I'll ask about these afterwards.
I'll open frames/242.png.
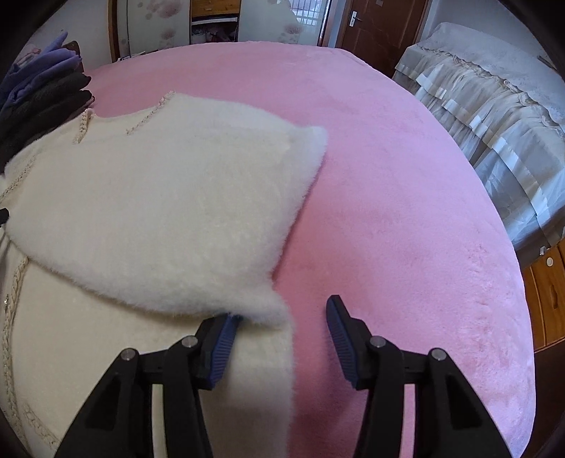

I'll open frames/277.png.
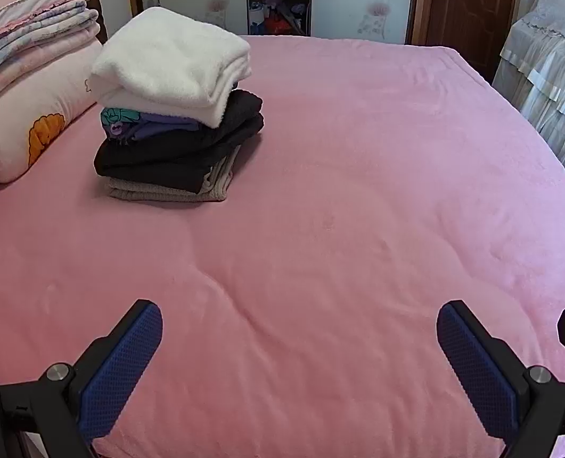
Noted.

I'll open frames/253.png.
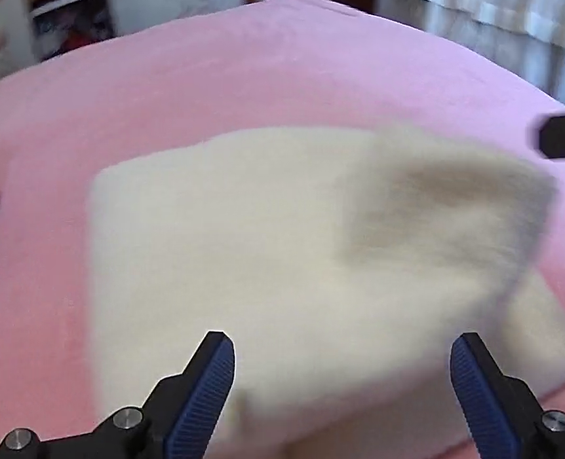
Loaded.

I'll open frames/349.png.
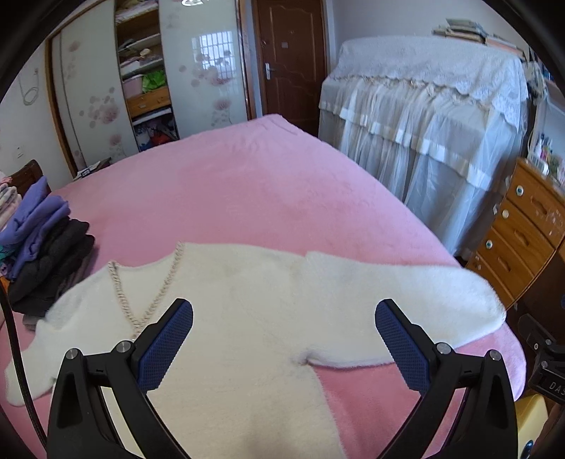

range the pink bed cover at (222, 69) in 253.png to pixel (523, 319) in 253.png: 0.648 m.
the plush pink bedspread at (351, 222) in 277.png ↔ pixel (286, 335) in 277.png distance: 0.196 m.
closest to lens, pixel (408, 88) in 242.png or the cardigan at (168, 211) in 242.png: The cardigan at (168, 211) in 242.png.
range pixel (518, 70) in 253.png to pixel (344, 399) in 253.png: 1.274 m.
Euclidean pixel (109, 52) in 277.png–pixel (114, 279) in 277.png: 0.332 m.
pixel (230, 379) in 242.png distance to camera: 0.090 m.
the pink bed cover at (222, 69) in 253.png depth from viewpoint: 0.695 m.
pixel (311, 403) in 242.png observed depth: 0.089 m.
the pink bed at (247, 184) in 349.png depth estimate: 0.624 m.
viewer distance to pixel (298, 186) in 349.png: 0.585 m.
